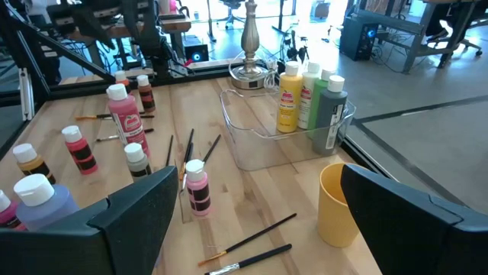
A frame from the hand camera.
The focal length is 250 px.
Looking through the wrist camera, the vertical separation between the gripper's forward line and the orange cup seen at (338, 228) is 0.179 m down.
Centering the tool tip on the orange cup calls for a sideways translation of 0.119 m right.
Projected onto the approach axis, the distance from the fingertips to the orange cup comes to 0.174 m.
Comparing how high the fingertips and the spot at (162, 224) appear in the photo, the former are higher.
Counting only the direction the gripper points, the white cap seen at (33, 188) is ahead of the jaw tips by 0.116 m.
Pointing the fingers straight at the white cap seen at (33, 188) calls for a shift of 0.222 m left and 0.080 m down.
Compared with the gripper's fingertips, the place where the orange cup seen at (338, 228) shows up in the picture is lower.
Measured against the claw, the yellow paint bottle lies right.
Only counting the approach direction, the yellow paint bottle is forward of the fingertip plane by 0.430 m.
